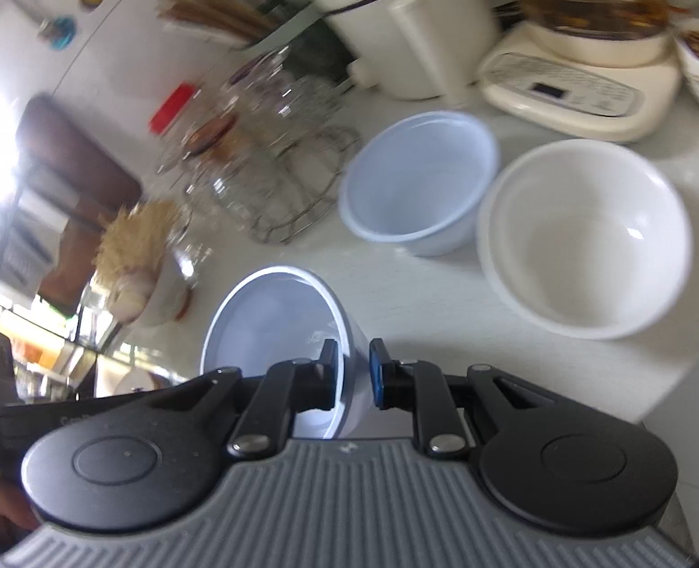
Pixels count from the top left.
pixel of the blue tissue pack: Not in frame.
